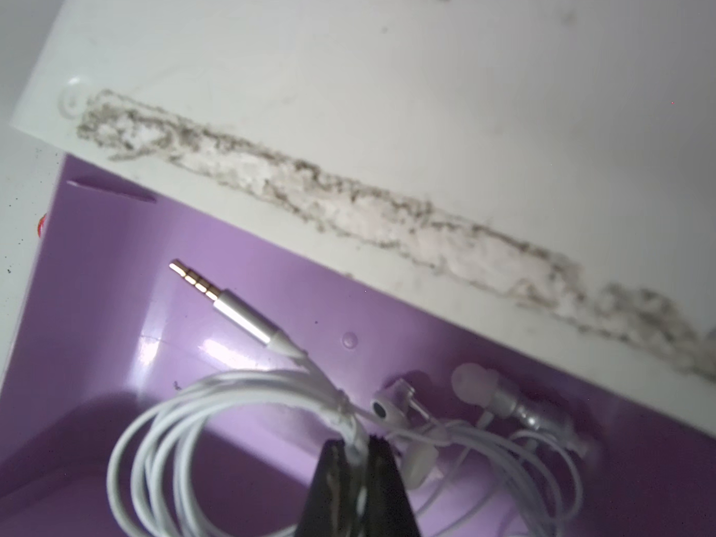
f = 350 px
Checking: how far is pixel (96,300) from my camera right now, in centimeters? Around 12.8 centimeters.
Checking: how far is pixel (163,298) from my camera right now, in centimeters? Around 14.5 centimeters.
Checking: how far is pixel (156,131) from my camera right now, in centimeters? Around 7.2 centimeters.
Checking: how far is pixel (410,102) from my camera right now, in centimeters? Around 6.5 centimeters.
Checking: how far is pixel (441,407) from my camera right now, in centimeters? Around 12.6 centimeters.
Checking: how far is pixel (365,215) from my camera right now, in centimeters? Around 6.4 centimeters.
